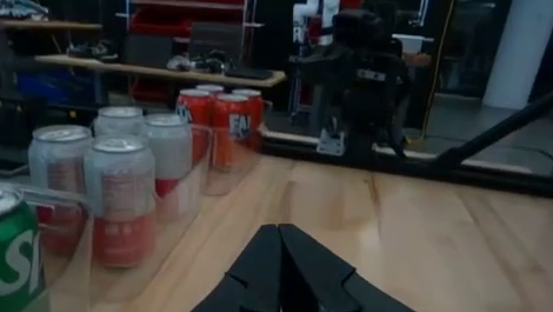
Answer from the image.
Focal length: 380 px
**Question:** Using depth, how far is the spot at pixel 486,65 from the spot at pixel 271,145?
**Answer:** 476.3 centimeters.

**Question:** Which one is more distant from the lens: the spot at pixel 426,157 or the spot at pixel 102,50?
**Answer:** The spot at pixel 102,50.

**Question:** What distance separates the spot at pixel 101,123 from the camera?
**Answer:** 44.7 centimeters.

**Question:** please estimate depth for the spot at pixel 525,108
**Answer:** 67.4 centimeters.

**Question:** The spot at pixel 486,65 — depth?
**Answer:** 473.8 centimeters.

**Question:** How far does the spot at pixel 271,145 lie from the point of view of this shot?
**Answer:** 78.1 centimeters.

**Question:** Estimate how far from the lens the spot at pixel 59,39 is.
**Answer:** 332.3 centimeters.

